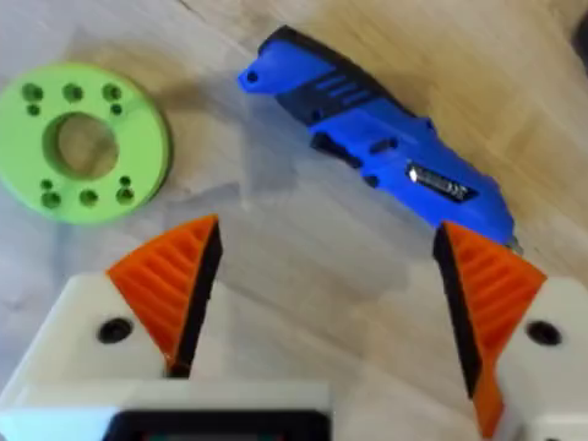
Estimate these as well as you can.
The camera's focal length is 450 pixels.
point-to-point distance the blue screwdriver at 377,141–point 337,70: 1.8 inches
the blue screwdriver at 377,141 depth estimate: 10.2 inches
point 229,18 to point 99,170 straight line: 4.7 inches
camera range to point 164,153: 10.3 inches
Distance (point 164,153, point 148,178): 0.7 inches
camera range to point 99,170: 10.8 inches
